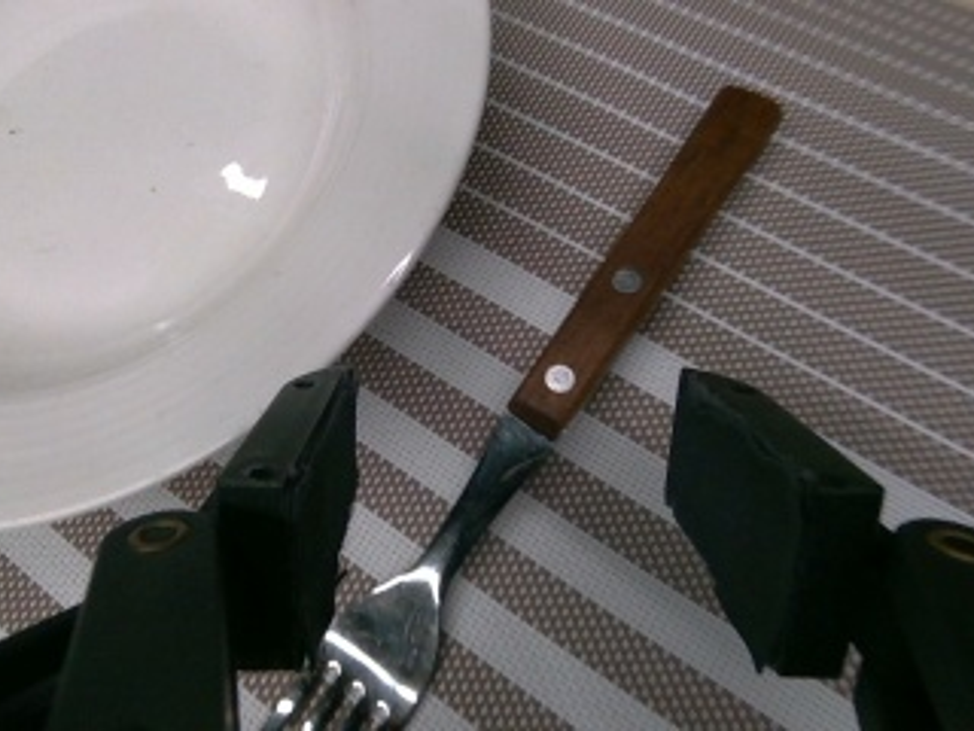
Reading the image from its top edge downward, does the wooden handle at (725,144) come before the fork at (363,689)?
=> yes
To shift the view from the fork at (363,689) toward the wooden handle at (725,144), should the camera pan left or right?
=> right
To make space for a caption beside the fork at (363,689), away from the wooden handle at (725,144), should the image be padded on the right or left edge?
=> left
